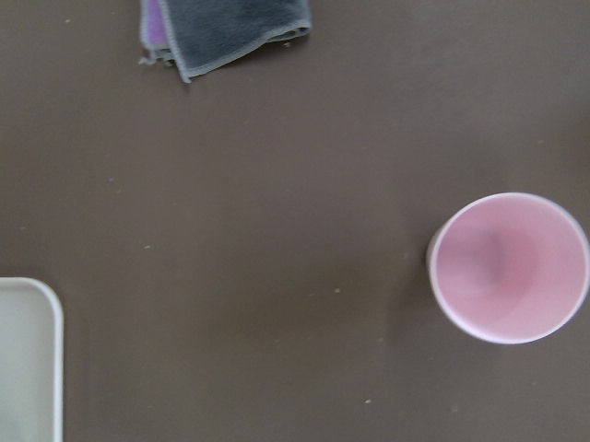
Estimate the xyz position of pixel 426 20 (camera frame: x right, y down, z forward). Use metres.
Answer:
(0.094, -0.143, 0.307)

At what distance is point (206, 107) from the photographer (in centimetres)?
32.9

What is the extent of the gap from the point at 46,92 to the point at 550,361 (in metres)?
0.432

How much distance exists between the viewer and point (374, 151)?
309 millimetres

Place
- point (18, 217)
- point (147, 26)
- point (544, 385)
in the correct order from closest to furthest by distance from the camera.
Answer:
point (544, 385) < point (147, 26) < point (18, 217)

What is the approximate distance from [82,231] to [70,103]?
0.344ft

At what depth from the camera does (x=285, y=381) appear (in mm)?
314

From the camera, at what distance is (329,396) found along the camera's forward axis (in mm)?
309

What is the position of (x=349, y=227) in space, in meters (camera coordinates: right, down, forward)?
(0.039, 0.006, 0.310)

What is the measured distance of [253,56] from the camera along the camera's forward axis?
1.066 ft

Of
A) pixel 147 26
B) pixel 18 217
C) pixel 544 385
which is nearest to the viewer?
pixel 544 385

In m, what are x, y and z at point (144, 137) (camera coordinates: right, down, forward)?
(-0.119, -0.065, 0.335)

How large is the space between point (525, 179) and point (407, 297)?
0.116 meters

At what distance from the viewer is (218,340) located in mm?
322

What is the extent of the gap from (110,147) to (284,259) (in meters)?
0.166

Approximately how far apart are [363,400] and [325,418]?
3.1 centimetres

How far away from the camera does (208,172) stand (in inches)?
12.87

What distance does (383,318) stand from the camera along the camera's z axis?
12.00 inches

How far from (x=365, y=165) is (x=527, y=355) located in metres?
0.172

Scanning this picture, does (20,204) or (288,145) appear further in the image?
(20,204)

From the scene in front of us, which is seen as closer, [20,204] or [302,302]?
[302,302]

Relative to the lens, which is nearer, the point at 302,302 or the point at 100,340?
the point at 302,302

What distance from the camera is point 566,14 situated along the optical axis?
0.293 meters
